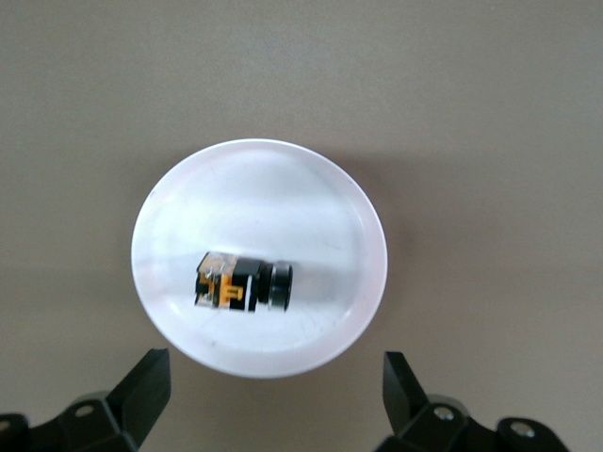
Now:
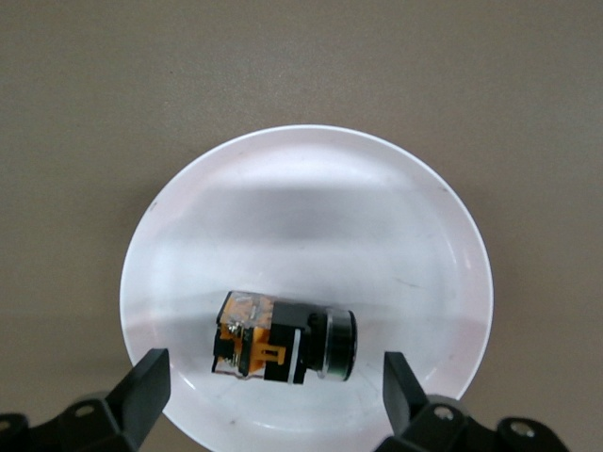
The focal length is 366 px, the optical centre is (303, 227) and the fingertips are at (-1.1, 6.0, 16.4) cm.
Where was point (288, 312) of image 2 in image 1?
[246, 265]
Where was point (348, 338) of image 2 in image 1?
[285, 283]
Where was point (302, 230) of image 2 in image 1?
[257, 208]
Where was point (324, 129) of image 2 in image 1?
[269, 142]
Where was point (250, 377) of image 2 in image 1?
[220, 307]
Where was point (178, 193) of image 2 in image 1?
[169, 185]
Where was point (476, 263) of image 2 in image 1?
[376, 233]
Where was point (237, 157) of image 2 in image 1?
[209, 159]
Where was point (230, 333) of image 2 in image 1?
[206, 279]
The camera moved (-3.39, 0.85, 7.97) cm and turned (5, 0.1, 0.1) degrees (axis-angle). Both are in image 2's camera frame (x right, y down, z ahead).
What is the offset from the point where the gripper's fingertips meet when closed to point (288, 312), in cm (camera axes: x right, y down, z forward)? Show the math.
Match in image 1: (246, 265)
Lens distortion: small
Without the rotation = (246, 265) rotated by (-5, -0.1, -0.1) degrees = (245, 298)
Parallax in x = 245 − 288 = -43 px
Pixels from centre = 245 − 303 = -58 px
Depth = (focal length × move right − pixels from centre × move ahead) / parallax = (366 × (-3.39) − (-58) × 7.97) / (-43) = (-1240.74 − (-462.26)) / (-43) = -778.48 / (-43) = 18.1 cm
Right of the camera = (x − centre x) × depth / focal length = (288 − 303) × 18.1 / 366 = -0.7 cm
Down from the camera = (y − centre y) × depth / focal length = (312 − 227) × 18.1 / 366 = 4.2 cm
From the fingertips = (right, down, depth) − fingertips = (-0.7, 4.2, 18.1) − (-1.1, 6.0, 16.4) = (0.4, -1.8, 1.7) cm
Between the fingers? no
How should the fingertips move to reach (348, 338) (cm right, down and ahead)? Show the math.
Match in image 1: (285, 283)
Lens distortion: small
Without the rotation = (285, 283) rotated by (-5, -0.1, -0.1) degrees = (284, 316)
Parallax in x = 284 − 348 = -64 px
Pixels from centre = 284 − 303 = -19 px
Depth = (focal length × move right − pixels from centre × move ahead) / parallax = (366 × (-3.39) − (-19) × 7.97) / (-64) = (-1240.74 − (-151.43)) / (-64) = -1089.31 / (-64) = 17.0 cm
Right of the camera = (x − centre x) × depth / focal length = (348 − 303) × 17.0 / 366 = 2.1 cm
Down from the camera = (y − centre y) × depth / focal length = (338 − 227) × 17.0 / 366 = 5.2 cm
From the fingertips = (right, down, depth) − fingertips = (2.1, 5.2, 17.0) − (-1.1, 6.0, 16.4) = (3.2, -0.8, 0.6) cm
Between the fingers? maybe
